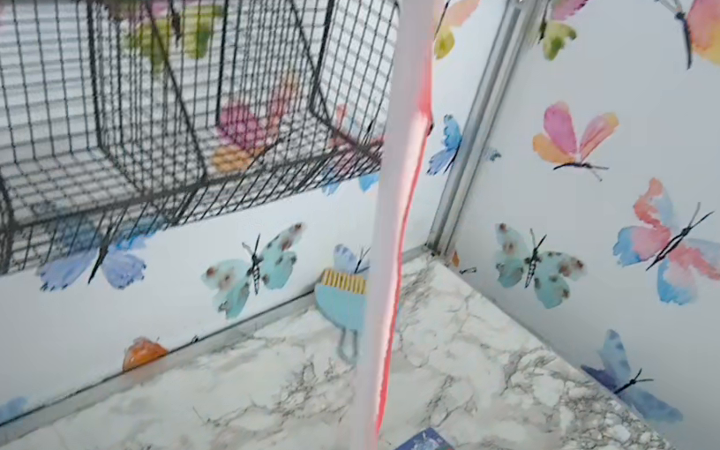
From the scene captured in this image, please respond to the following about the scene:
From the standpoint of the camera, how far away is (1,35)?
378 millimetres

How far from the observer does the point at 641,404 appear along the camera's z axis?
2.772ft

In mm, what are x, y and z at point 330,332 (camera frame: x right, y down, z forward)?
(-39, 132, 748)

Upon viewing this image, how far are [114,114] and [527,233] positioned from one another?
25.05 inches

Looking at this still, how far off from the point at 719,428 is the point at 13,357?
2.735 feet

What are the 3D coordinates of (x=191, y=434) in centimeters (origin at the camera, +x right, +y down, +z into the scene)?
(-17.1, 20.1, 57.6)

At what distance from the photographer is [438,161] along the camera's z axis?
905 millimetres

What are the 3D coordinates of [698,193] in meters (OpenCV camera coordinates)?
(0.400, -0.030, 0.736)

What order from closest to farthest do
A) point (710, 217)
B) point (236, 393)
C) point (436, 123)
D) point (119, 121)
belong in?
point (119, 121) → point (236, 393) → point (710, 217) → point (436, 123)

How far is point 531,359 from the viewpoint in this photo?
2.654ft

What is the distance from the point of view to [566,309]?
0.892 meters

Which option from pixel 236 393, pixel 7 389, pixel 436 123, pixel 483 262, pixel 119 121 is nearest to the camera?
pixel 119 121

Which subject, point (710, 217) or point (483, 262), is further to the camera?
point (483, 262)

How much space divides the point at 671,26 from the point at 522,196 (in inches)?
10.74

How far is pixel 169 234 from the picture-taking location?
1.883 feet

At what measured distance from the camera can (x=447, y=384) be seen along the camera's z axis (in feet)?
2.392

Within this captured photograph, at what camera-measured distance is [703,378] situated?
2.547 ft

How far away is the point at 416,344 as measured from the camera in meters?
0.770

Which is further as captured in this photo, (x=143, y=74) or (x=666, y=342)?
(x=666, y=342)

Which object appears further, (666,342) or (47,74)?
(666,342)

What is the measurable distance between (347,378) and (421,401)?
92mm

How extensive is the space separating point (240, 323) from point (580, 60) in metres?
0.531

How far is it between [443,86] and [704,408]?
0.522 metres
